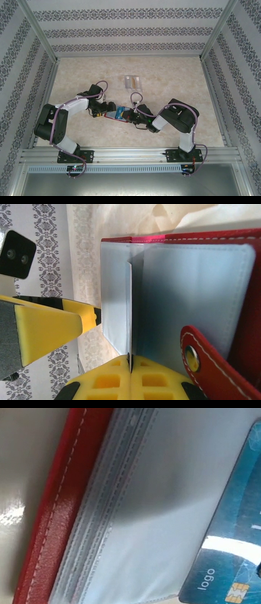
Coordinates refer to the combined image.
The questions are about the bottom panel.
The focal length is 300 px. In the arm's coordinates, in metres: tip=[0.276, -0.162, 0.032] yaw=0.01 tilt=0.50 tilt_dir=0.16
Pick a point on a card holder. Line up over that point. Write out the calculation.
Card holder: pixel (76, 463)
Spot straight below the gripper: (105, 558)
Gap right in the image ≈ -0.006 m
Gap up in the image ≈ 0.033 m
Image right, in the arm's axes = (cos(yaw), sin(yaw)) = (cos(0.01), sin(0.01)) = (1.000, 0.010)
Image up, in the arm's axes = (-sin(yaw), cos(yaw)) = (-0.010, 1.000)
Move = gap right × image right + gap up × image up = -0.006 × (1.000, 0.010) + 0.033 × (-0.010, 1.000) = (-0.006, 0.033) m
Goal = tip + move = (0.276, -0.162) + (-0.006, 0.033) = (0.270, -0.129) m
Distance to move = √((-0.006)² + 0.033²) = 0.034 m
Lined up to begin with (within 0.02 m)? 0.034 ≥ 0.02, so no
